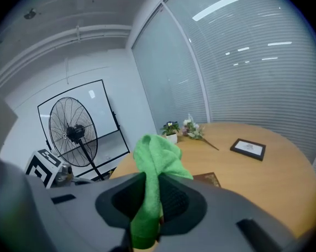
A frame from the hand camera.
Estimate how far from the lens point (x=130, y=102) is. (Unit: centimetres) About 153.2 centimetres
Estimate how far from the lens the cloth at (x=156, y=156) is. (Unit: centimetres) About 10.6 centimetres
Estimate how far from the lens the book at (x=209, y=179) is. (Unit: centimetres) About 17.9 centimetres
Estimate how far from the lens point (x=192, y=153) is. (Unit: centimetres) About 38.4 centimetres
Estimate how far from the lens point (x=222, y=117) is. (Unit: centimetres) About 66.2 centimetres
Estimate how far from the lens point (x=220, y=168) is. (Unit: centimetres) About 24.2 centimetres
